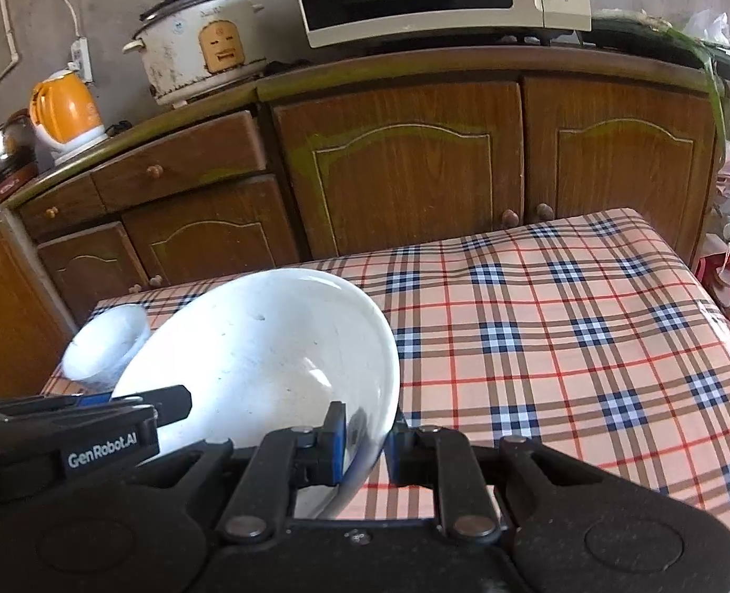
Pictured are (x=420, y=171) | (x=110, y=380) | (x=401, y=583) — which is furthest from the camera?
(x=420, y=171)

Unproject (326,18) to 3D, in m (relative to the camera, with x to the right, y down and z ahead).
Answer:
(-0.059, -0.444, 0.508)

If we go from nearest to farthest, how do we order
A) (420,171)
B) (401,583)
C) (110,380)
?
(401,583) < (110,380) < (420,171)

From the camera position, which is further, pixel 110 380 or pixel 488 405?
pixel 110 380

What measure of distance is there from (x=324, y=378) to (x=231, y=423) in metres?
0.057

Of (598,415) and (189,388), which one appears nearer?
(189,388)

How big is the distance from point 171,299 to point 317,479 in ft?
1.757

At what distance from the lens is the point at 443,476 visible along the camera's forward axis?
0.235 ft

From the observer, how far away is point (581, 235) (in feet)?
1.610

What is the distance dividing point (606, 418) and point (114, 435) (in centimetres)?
34.2

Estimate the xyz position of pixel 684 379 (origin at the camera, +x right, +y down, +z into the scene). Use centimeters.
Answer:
(30.5, 7.3, 27.4)

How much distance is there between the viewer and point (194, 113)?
548 mm

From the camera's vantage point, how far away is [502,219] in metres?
0.599

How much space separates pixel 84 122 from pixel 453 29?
0.852m

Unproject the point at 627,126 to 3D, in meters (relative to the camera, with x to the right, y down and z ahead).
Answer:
(0.404, -0.268, 0.463)

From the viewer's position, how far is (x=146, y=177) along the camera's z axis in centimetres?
60.8

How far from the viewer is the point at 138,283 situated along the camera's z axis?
2.577 feet

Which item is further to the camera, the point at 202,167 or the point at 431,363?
the point at 202,167

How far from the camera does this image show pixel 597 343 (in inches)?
13.44

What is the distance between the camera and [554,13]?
1.435 ft

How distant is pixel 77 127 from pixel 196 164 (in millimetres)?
479

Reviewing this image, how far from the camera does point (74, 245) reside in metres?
0.744

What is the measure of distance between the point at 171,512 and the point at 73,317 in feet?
3.912
